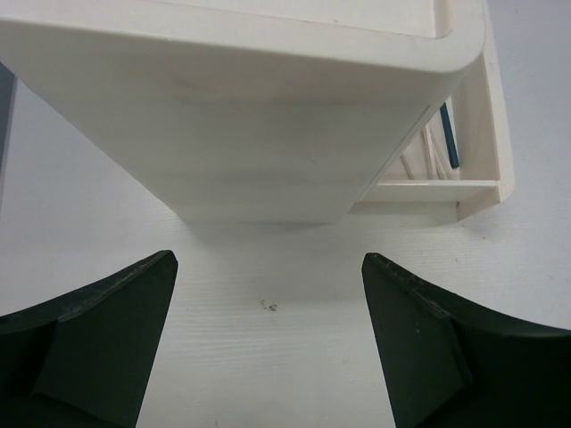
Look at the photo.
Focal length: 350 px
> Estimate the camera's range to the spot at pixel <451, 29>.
12.5cm
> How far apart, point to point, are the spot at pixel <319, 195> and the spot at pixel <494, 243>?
21.8cm
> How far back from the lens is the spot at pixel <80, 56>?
11.5cm
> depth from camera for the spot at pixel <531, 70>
40.8cm
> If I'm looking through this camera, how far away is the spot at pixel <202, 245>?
35.8cm
